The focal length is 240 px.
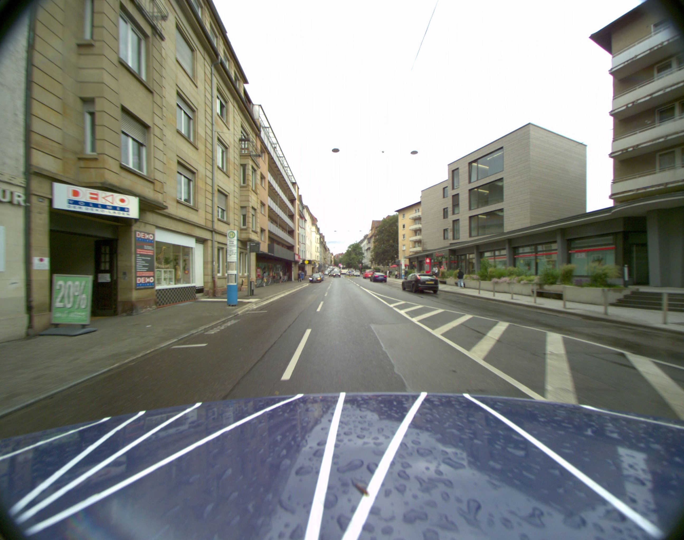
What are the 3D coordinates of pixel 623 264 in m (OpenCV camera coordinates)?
(15.83, -0.47, 13.56)

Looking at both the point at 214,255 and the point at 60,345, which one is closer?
the point at 60,345

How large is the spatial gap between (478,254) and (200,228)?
26.7 meters

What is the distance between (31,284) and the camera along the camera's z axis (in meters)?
5.83

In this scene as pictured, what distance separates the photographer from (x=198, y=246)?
13.2 metres

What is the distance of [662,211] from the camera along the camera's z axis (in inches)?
461

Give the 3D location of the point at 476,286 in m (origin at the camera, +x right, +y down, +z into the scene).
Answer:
(11.22, 1.16, 20.28)

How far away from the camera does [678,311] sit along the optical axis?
8.91m

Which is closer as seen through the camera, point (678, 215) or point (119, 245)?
point (119, 245)

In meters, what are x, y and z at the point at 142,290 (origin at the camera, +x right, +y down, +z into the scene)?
(-7.59, 0.66, 9.09)

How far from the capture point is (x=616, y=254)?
13846 millimetres

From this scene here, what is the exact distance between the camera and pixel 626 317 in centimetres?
853

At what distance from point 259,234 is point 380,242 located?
184ft

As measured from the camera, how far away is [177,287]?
459 inches

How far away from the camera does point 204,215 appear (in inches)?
520

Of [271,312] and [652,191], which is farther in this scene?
[652,191]

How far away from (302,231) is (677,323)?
154 ft

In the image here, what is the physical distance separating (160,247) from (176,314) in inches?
194

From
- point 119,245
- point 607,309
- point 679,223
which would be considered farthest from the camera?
point 679,223

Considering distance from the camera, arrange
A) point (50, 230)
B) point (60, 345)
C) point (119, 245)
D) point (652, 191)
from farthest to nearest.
point (652, 191)
point (119, 245)
point (50, 230)
point (60, 345)

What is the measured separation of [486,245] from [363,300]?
19222mm

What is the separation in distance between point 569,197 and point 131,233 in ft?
129

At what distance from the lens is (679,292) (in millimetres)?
10472
